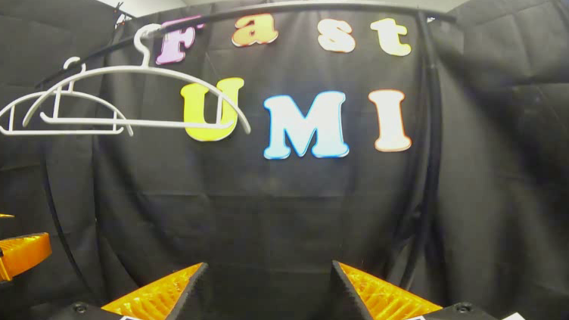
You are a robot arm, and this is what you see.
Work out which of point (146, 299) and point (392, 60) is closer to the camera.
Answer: Point (146, 299)
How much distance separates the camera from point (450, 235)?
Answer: Roughly 71.9 cm
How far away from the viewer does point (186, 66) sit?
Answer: Roughly 103.9 cm
